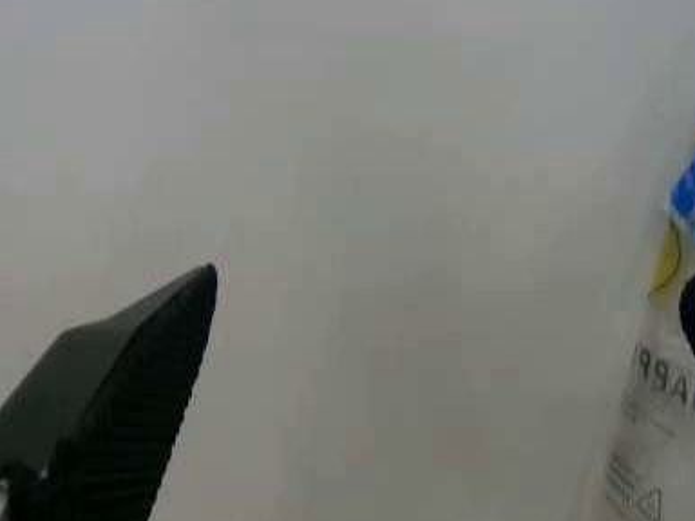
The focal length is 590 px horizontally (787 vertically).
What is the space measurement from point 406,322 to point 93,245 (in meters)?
0.22

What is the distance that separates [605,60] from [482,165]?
100 mm

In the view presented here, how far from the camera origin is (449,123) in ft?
1.32

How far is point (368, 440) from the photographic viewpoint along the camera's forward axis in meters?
0.44

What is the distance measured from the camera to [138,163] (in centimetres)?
40.8

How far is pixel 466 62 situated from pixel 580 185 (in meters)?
0.10

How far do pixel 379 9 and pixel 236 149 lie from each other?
0.12 metres

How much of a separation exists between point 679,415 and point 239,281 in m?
0.32

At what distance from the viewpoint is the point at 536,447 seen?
442 millimetres

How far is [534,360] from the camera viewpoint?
430 mm

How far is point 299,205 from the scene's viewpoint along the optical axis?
1.352 ft

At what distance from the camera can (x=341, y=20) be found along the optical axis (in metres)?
0.39

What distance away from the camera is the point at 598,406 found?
1.431 ft

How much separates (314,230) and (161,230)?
0.10 meters

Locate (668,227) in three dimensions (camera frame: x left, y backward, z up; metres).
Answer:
(-0.233, -0.408, 0.018)

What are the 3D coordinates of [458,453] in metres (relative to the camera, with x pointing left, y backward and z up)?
(-0.086, -0.443, -0.111)

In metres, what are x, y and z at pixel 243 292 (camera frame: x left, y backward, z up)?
(0.072, -0.422, -0.017)

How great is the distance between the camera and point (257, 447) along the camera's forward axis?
0.44 m
